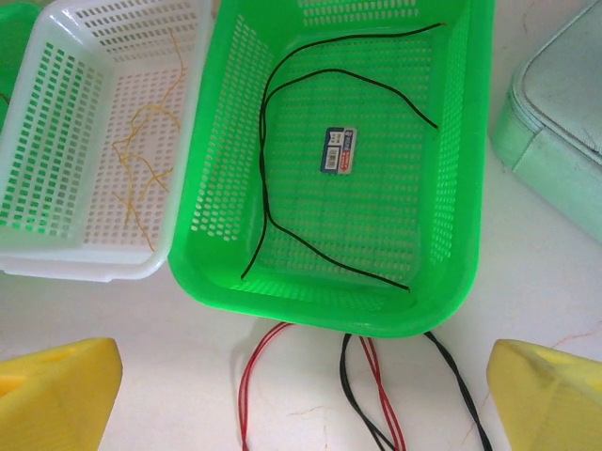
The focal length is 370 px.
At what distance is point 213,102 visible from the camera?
0.372 meters

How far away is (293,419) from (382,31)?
43.7 cm

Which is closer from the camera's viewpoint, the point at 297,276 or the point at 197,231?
the point at 197,231

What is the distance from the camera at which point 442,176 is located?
34.6cm

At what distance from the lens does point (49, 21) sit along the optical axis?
47.2 cm

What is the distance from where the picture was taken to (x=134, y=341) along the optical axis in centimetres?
44.1

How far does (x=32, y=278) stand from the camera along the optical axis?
1.687 feet

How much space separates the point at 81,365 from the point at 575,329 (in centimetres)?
37.1

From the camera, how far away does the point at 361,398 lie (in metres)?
0.351

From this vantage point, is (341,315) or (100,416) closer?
(100,416)

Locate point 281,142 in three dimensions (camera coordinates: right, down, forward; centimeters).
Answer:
(-2.1, -9.8, 43.8)

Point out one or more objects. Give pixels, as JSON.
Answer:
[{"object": "thin black wire", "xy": [261, 166]}, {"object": "thin yellow-tan wire", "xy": [141, 160]}]

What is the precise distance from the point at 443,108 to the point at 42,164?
48.7cm

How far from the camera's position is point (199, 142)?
358 mm

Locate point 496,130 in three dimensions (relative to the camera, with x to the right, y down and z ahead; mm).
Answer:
(183, -89, 341)

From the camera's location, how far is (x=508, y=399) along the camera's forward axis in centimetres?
8.7

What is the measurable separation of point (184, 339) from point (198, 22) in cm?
35.1

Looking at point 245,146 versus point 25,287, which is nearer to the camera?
point 245,146
